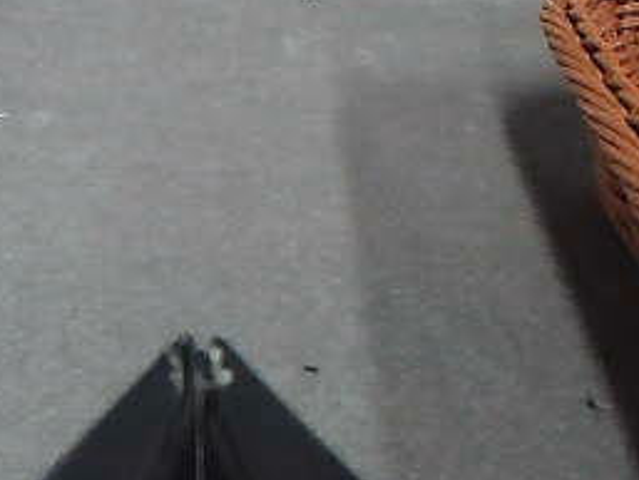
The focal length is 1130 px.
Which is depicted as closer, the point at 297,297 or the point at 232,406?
the point at 232,406

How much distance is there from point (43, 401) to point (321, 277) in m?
0.093

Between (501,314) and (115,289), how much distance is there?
0.110 meters

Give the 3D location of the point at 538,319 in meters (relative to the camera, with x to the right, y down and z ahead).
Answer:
(0.061, 0.022, 0.331)

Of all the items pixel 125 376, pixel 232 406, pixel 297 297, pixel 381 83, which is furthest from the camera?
pixel 381 83

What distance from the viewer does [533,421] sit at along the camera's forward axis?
0.980 ft

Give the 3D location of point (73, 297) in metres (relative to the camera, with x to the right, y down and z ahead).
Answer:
(-0.070, 0.016, 0.318)

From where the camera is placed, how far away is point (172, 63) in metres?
0.434

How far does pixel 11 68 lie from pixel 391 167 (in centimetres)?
15.0

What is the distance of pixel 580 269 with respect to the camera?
35.3 cm

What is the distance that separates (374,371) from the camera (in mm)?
307

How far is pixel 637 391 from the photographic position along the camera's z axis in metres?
0.312

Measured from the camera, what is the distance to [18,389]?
0.942 feet

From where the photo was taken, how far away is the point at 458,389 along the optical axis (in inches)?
12.01

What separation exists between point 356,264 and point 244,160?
6.4 cm

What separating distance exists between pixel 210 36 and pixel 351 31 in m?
0.060

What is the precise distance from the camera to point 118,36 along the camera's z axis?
0.447 m

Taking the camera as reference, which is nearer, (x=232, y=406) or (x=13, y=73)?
(x=232, y=406)

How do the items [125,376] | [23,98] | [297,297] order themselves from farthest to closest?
[23,98], [297,297], [125,376]

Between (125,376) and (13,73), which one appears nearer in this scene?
(125,376)

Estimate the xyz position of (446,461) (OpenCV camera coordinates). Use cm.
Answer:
(3.0, 5.3, 28.4)

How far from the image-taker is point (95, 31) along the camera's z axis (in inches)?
17.69

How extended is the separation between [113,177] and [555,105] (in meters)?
0.171
